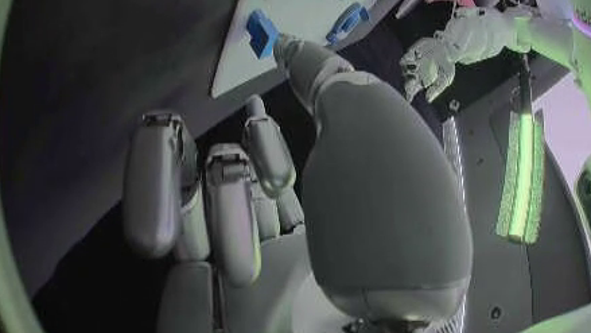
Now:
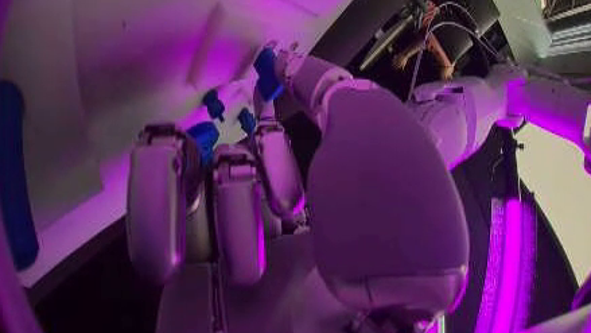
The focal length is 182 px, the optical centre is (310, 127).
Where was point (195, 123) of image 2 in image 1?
[357, 1]
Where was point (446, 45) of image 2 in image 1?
out of view
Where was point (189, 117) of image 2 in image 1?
out of view
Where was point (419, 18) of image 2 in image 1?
out of view
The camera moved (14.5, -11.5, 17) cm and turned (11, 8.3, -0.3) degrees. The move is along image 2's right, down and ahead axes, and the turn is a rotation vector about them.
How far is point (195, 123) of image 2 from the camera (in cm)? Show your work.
In image 1: (357, 1)
Lens distortion: too large to triangulate
Depth ≈ 15.0 cm
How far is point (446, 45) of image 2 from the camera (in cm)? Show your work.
In image 1: out of view, so can't triangulate
Depth ≈ 106.0 cm
